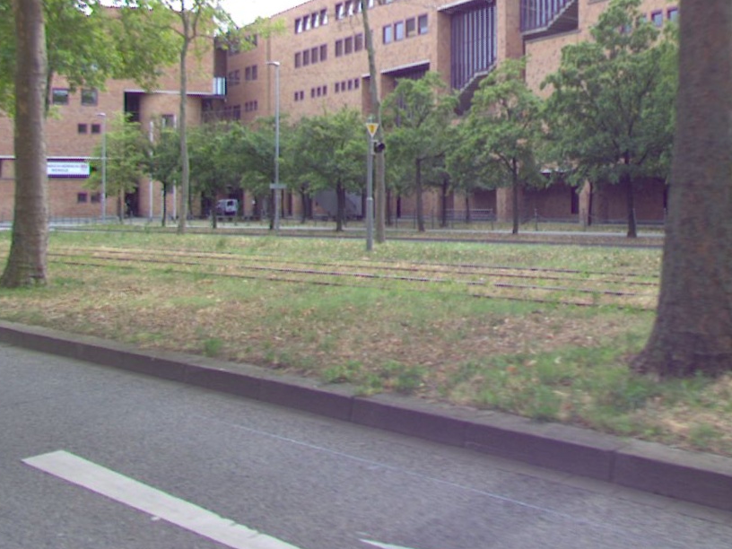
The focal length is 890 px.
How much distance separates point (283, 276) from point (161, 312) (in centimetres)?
643

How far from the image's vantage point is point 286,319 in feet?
33.6

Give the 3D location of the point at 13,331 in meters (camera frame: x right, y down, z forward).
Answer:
(-3.66, 0.55, 10.17)

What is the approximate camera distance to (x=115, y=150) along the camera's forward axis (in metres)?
82.5

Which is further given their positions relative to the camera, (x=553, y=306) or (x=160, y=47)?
(x=160, y=47)

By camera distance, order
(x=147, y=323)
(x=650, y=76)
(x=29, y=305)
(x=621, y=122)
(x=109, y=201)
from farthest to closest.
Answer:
(x=109, y=201)
(x=621, y=122)
(x=650, y=76)
(x=29, y=305)
(x=147, y=323)

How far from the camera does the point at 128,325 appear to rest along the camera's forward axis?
9.77 m

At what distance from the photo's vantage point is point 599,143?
1235 inches

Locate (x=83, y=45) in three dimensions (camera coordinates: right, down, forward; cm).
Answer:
(-1219, -984, 4051)

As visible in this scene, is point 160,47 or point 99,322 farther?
point 160,47

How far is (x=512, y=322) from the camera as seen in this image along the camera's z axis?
897cm

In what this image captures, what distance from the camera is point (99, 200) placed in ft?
270

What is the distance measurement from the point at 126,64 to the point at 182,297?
3616cm

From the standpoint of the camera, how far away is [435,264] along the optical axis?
20293mm

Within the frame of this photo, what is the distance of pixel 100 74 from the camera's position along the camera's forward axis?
43.9 metres

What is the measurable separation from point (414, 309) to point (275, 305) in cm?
227

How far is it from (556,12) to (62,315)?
2053 inches

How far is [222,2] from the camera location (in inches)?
1281

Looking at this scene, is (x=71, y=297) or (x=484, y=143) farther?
(x=484, y=143)

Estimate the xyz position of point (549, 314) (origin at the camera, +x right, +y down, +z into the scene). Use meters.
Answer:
(1.99, 0.42, 9.58)

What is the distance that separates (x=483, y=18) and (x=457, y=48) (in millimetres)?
3598

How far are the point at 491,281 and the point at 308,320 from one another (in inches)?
253

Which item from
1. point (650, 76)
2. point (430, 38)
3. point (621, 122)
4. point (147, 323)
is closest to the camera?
point (147, 323)
